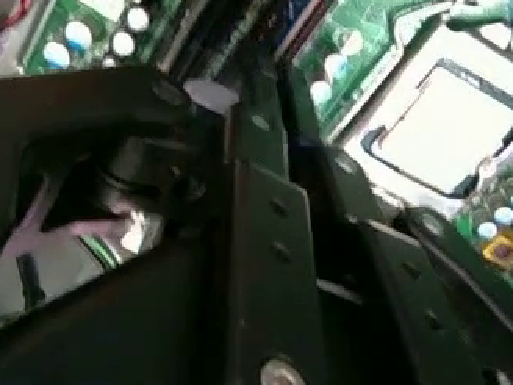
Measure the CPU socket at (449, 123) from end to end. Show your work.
Physical size ≈ 5.4 cm
Endpoints: (394, 196), (504, 52)
Size in pixels = √((504 − 394)² + (196 − 52)²) = 181 px
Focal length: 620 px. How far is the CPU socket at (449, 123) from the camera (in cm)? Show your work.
Distance = focal length × physical size ÷ size in pixels = 620 × 5.4 ÷ 181 = 18.5 cm
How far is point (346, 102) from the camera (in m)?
0.185
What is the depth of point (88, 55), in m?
0.182
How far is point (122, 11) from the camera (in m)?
0.155
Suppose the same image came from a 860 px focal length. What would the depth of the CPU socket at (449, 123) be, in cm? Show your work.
Distance = focal length × physical size ÷ size in pixels = 860 × 5.4 ÷ 181 = 25.7 cm
